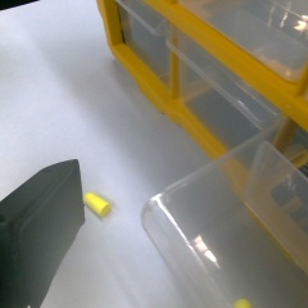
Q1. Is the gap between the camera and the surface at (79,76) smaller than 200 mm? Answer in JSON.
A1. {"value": false}

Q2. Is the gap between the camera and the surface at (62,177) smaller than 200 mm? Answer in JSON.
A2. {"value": true}

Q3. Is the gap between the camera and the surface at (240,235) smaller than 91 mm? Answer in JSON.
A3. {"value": false}

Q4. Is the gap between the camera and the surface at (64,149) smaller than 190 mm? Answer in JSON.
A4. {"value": false}

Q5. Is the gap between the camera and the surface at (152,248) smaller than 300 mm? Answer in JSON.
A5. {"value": true}

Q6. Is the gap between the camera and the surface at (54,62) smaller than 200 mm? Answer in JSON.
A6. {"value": false}

